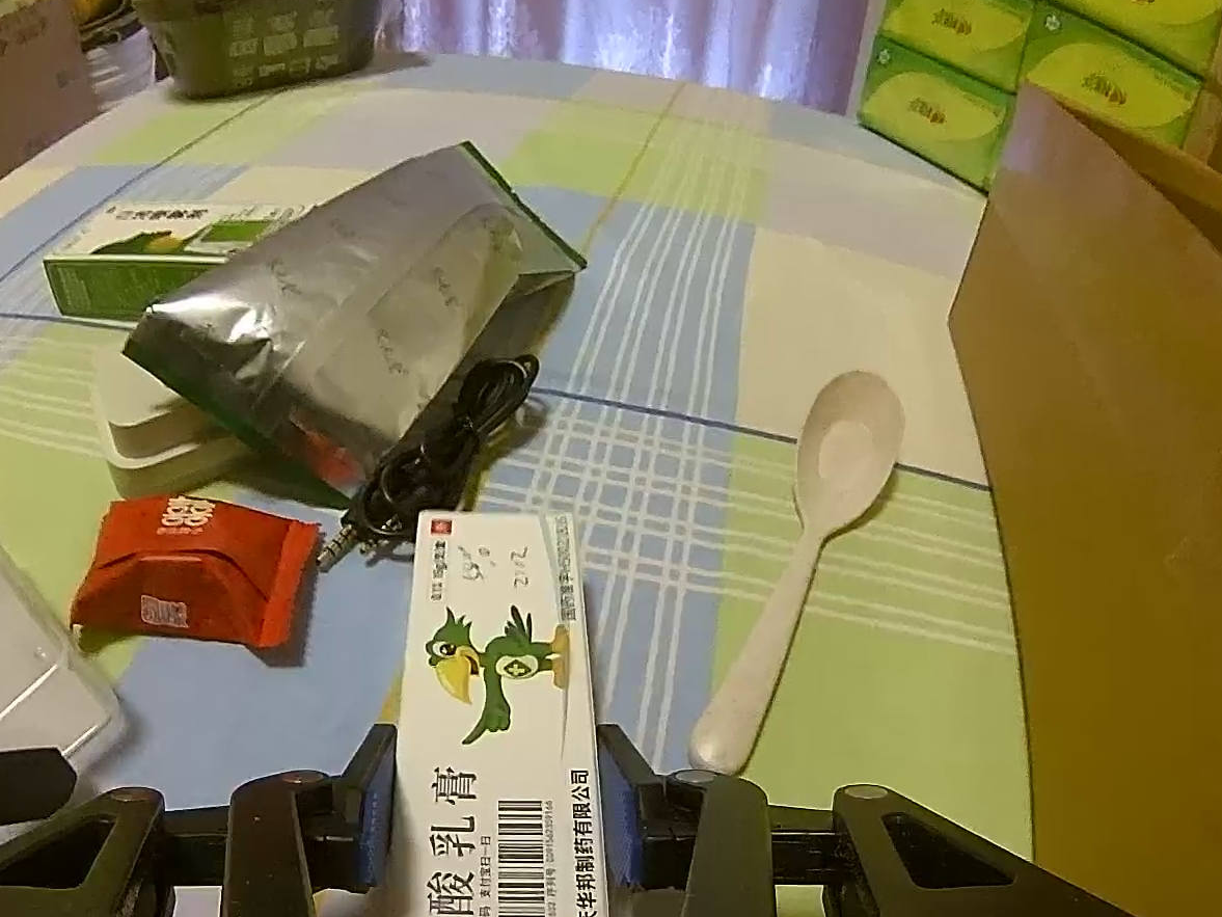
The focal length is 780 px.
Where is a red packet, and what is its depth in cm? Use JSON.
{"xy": [189, 566], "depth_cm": 18.3}
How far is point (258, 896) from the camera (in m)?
0.067
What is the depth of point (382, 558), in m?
0.214
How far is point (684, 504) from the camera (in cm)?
23.0
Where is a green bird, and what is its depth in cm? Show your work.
Location: (512, 655)
Endpoints: (442, 684), (566, 630)
Span in pixels = √((566 - 442)² + (684 - 630)²) = 135 px
Physical span ≈ 2.6 cm
Depth = focal length × physical span / span in pixels = 780 × 2.6 / 135 = 15.0 cm
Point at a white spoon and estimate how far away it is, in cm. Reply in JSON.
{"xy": [852, 426], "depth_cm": 24.1}
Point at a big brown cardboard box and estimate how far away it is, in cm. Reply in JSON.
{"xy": [1152, 421], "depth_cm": 13.1}
